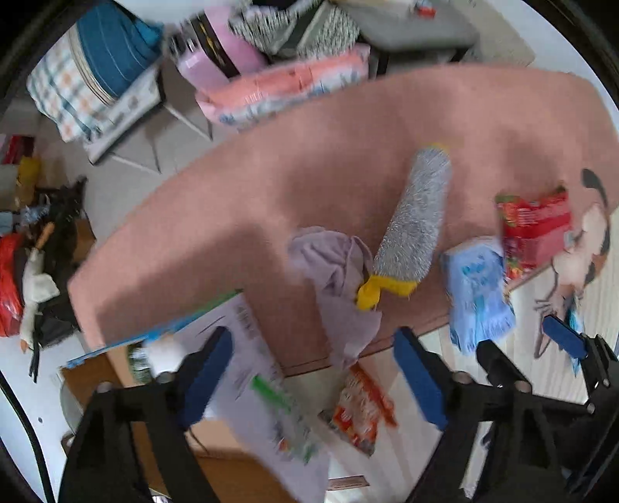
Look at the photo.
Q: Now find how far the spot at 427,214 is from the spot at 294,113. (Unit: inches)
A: 5.6 inches.
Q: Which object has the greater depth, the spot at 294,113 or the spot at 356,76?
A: The spot at 356,76.
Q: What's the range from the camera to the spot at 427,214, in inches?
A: 5.9 inches.
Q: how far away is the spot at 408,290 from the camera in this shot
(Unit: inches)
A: 6.2 inches.
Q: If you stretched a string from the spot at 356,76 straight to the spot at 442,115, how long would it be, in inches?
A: 20.1 inches.
